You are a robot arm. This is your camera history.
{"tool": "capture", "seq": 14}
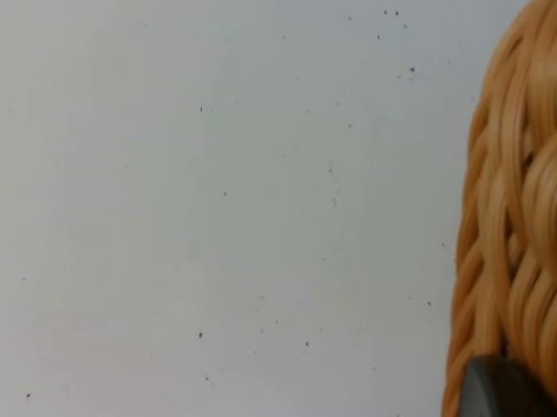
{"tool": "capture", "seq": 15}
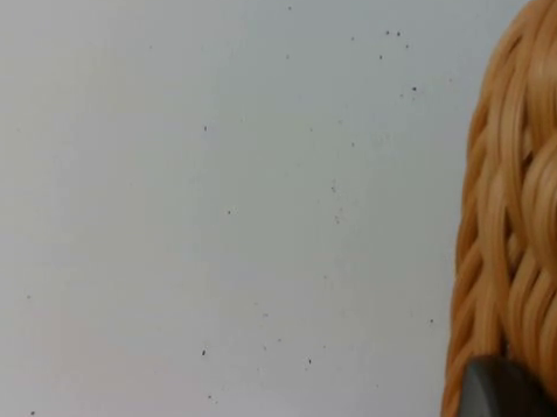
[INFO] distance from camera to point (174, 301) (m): 0.230
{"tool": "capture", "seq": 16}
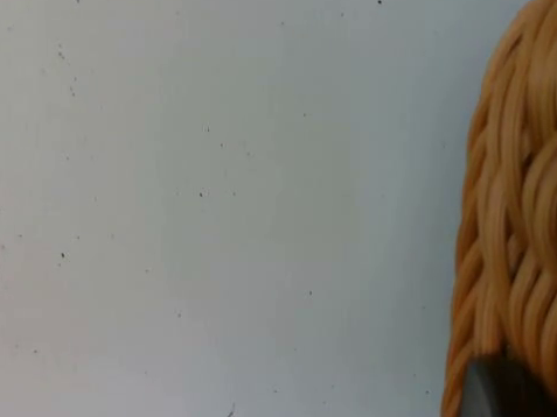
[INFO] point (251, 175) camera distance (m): 0.251
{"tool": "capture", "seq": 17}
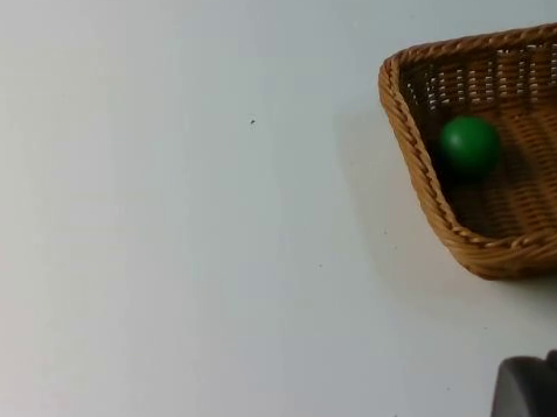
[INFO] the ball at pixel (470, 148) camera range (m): 0.488
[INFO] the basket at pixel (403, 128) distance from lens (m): 0.474
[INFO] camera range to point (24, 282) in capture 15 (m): 0.213
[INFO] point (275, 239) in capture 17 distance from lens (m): 0.502
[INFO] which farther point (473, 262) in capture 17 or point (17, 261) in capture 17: point (17, 261) in capture 17
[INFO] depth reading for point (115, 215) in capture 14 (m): 0.221
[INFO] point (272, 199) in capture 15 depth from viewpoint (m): 0.241
